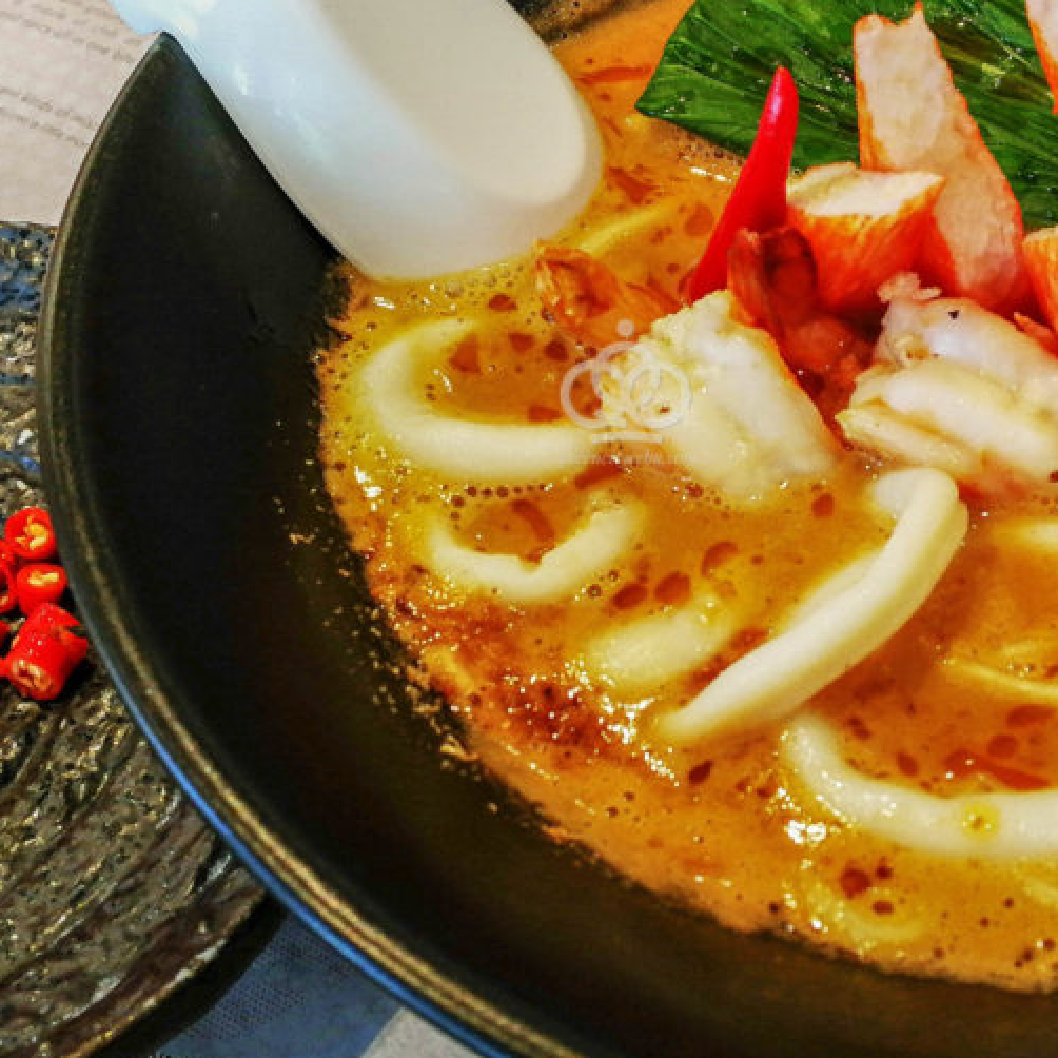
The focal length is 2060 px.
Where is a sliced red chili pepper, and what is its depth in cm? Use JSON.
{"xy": [753, 186], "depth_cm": 25.8}
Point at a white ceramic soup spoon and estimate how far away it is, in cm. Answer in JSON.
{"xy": [249, 1], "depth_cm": 26.6}
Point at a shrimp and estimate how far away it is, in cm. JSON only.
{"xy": [974, 401], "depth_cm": 24.9}
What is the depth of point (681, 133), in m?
0.30
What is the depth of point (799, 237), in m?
0.26
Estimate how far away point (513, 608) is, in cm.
24.8
